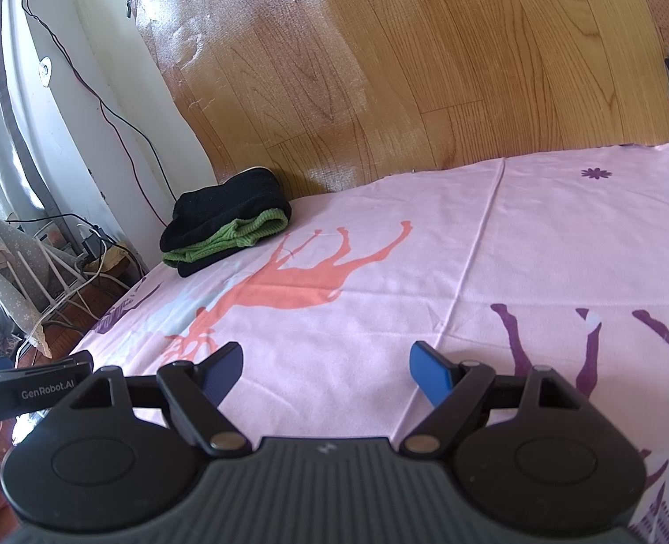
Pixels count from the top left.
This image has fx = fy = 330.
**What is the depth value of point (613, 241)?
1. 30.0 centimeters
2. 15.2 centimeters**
2

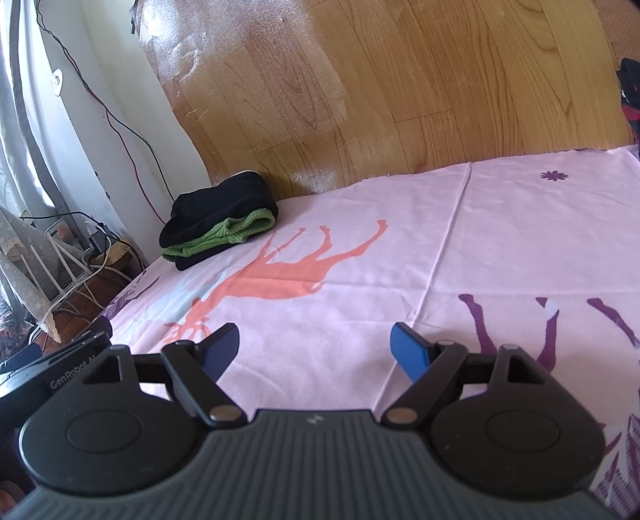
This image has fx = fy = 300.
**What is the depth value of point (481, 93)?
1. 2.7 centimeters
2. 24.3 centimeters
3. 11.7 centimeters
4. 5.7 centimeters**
2

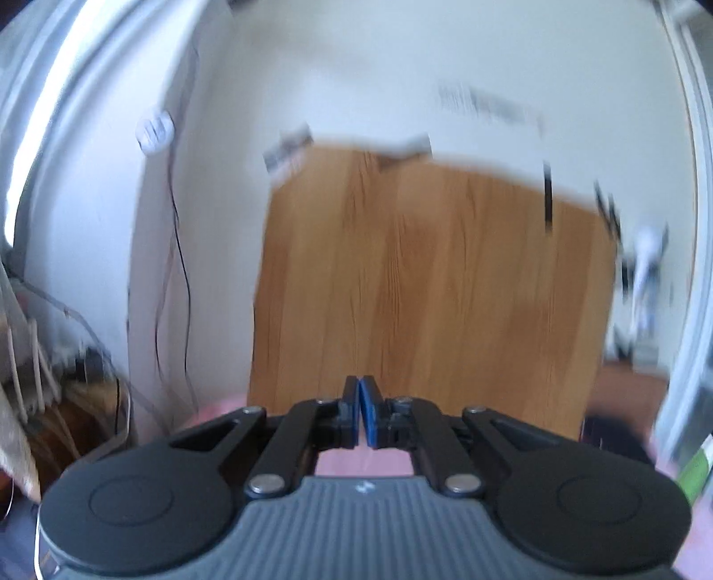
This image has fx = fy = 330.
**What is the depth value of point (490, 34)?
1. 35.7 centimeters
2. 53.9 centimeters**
2

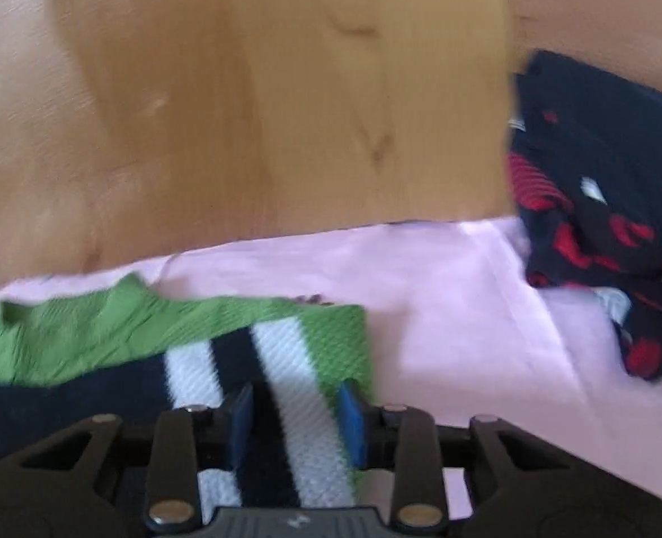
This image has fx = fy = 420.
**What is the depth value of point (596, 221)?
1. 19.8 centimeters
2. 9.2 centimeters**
1

